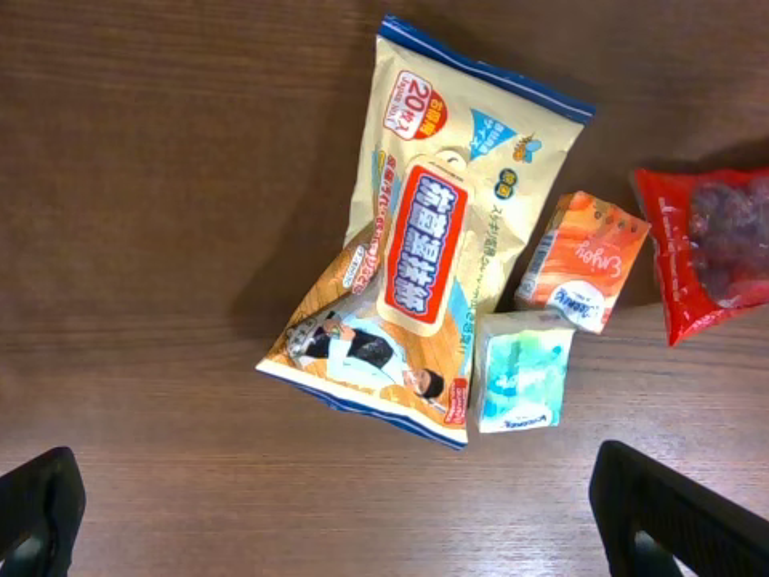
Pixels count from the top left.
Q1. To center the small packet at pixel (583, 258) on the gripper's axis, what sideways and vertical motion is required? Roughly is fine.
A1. 147 mm right / 49 mm down

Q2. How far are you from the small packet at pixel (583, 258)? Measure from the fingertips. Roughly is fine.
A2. ~270 mm

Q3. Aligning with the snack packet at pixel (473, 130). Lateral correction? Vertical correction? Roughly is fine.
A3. 77 mm right / 22 mm up

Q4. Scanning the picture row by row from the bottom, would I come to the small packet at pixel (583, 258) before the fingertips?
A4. no

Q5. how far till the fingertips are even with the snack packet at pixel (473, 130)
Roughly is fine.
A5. ~240 mm

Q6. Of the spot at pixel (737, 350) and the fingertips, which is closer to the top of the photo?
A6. the spot at pixel (737, 350)

